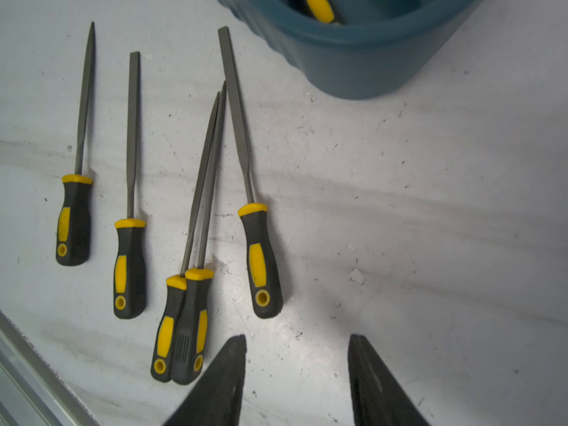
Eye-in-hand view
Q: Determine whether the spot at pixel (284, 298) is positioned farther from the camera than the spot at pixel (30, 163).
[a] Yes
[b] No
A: [b]
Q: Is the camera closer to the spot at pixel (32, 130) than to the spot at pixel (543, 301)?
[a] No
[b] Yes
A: [a]
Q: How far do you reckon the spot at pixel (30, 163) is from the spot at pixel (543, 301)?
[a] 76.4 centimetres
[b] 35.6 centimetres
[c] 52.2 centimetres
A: [b]
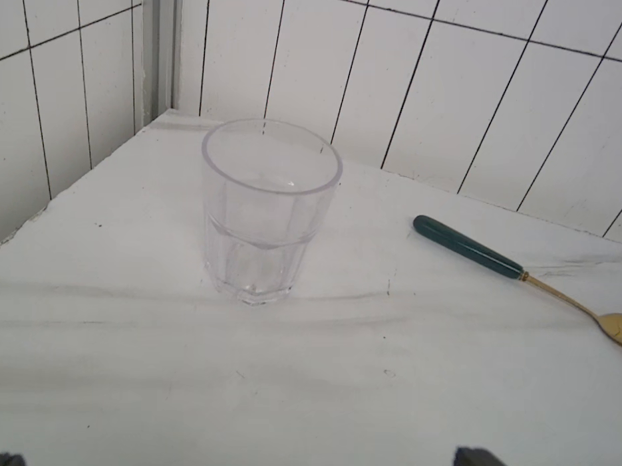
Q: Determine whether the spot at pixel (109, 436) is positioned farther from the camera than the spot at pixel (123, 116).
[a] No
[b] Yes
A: [a]
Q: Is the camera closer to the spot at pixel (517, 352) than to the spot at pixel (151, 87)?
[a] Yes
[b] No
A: [a]
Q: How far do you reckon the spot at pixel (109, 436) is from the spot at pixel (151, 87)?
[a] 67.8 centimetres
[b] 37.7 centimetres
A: [b]
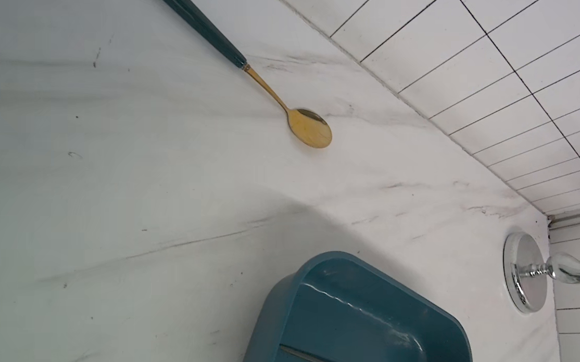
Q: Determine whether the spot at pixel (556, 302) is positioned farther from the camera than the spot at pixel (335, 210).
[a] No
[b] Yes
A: [b]
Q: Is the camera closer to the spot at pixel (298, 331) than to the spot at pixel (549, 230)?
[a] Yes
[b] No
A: [a]
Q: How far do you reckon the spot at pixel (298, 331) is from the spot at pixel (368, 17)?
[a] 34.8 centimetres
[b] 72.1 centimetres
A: [a]
